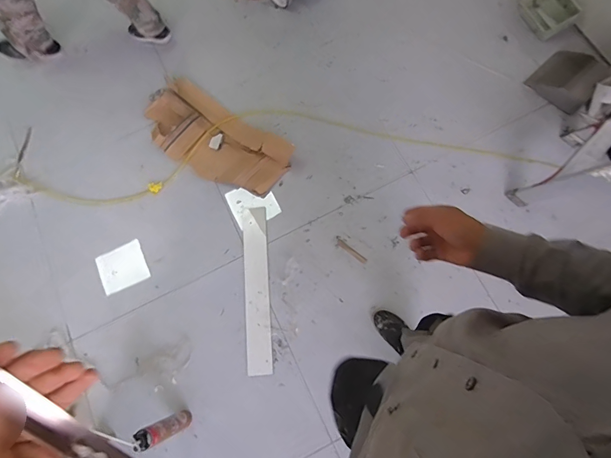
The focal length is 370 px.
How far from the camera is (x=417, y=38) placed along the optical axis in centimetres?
172.8

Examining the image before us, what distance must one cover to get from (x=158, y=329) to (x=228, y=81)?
1259 millimetres

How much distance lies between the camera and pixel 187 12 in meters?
1.860

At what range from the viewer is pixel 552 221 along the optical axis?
4.877 ft

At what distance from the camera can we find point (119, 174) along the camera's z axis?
5.714 ft

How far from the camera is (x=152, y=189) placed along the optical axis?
167.0 cm

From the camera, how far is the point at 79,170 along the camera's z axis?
1.760 metres

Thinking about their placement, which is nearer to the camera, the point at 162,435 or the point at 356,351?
the point at 162,435

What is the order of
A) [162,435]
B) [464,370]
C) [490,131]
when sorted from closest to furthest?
1. [464,370]
2. [162,435]
3. [490,131]

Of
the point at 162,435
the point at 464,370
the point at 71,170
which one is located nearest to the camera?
the point at 464,370

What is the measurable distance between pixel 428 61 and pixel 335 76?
1.439 feet

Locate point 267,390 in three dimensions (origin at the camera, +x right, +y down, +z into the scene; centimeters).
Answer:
(-14.1, 61.0, 141.5)

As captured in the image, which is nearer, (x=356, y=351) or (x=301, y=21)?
(x=356, y=351)

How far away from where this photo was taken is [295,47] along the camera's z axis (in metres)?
1.845

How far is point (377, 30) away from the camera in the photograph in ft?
5.847

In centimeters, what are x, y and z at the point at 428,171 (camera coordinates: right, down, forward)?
(53.3, -24.5, 157.6)

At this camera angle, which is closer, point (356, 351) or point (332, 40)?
point (356, 351)

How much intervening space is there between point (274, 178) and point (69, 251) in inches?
37.25

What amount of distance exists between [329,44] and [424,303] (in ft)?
4.278

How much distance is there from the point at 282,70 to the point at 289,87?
0.290ft

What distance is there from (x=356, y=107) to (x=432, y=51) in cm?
43.2

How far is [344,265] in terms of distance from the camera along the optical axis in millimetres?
1515

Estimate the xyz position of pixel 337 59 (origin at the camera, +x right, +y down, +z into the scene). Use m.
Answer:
(0.159, -0.816, 1.787)
